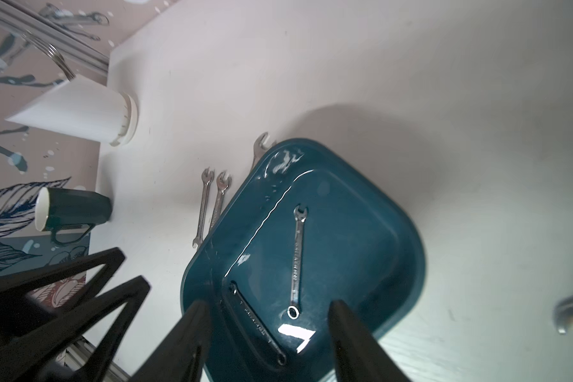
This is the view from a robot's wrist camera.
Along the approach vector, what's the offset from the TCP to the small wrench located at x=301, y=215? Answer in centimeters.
15.2 centimetres
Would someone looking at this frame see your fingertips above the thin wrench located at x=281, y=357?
yes
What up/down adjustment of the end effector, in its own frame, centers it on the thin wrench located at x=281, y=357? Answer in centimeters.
18.6 centimetres down
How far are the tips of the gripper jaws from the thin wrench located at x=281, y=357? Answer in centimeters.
20.2 centimetres
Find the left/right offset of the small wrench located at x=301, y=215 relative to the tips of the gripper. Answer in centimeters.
3.9 centimetres to the right
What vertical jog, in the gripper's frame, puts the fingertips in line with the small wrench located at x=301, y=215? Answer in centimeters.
5.4 centimetres down
